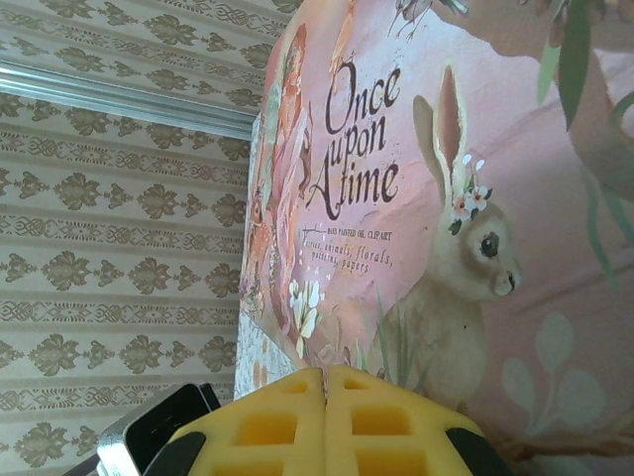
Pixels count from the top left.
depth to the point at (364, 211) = 12 cm
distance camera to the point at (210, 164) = 78 cm
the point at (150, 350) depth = 70 cm
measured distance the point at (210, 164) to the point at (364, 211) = 72 cm
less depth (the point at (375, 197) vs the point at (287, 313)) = the point at (375, 197)
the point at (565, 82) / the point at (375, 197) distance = 6 cm
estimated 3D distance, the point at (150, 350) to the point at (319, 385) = 72 cm
